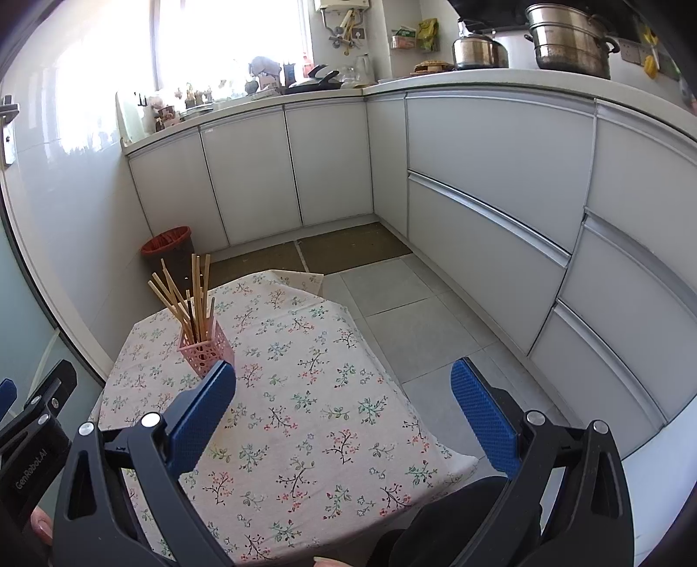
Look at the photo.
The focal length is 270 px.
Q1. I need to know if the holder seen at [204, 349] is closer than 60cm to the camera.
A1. Yes.

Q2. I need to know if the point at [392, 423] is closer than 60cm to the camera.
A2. Yes.

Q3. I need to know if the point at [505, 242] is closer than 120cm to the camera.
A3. Yes.

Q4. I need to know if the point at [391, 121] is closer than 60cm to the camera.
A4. No.

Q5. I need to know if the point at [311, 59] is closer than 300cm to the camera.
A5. Yes.

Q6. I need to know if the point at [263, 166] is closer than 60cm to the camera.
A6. No.

